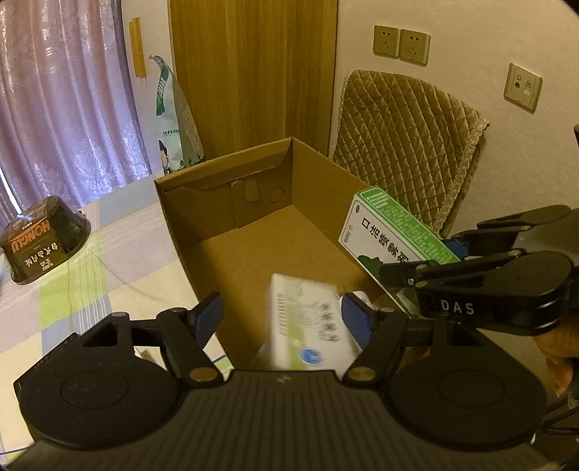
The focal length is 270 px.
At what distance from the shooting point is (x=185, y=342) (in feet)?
0.246

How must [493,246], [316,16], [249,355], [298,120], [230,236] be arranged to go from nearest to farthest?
[493,246] → [249,355] → [230,236] → [316,16] → [298,120]

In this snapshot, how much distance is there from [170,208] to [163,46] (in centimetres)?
44.4

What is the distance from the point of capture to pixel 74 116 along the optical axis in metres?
0.920

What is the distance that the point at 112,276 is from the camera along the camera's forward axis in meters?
0.357

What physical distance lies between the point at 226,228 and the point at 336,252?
173 mm

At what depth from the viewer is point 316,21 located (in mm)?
596

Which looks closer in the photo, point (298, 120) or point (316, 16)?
point (316, 16)

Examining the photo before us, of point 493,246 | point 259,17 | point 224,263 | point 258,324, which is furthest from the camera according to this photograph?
point 259,17

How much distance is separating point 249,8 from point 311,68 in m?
0.277

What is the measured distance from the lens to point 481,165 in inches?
20.54

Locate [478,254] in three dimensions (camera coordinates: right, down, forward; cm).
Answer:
(14.5, 1.7, 16.2)

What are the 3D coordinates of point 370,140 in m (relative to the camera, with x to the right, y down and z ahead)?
(0.243, -0.253, 0.695)

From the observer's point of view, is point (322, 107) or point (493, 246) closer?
point (493, 246)

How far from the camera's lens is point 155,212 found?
1.541 feet

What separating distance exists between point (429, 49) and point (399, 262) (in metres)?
0.627

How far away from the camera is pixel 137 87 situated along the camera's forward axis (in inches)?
35.04

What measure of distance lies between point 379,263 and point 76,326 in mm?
398

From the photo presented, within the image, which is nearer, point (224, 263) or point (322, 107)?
point (224, 263)

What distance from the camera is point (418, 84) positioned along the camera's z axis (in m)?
0.521

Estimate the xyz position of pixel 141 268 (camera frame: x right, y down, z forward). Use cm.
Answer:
(-21.8, 5.6, 37.1)

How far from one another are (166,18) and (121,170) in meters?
1.047

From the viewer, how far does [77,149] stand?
1.023 metres
